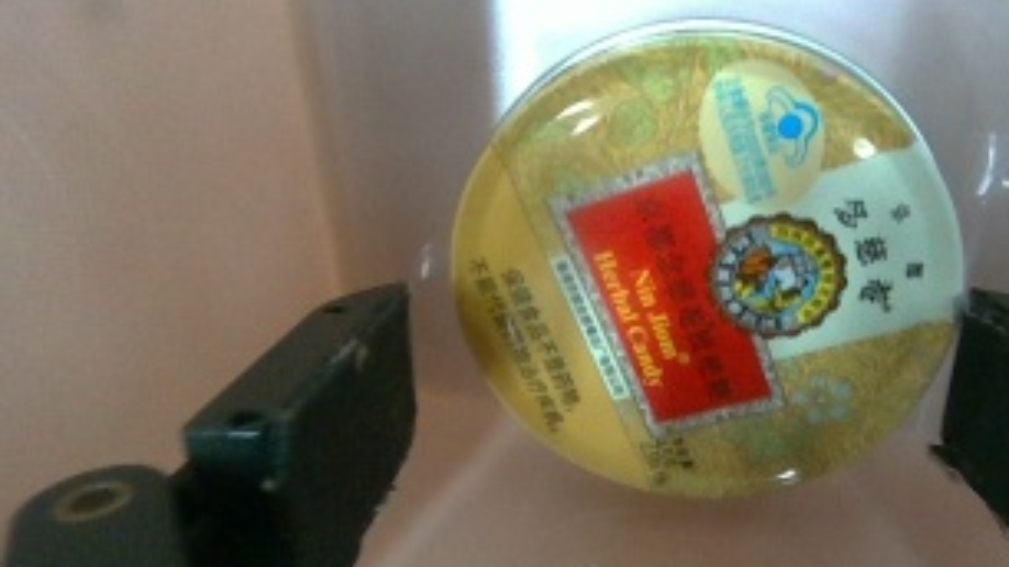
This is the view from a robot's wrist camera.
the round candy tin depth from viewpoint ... 95 mm
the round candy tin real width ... 64 mm
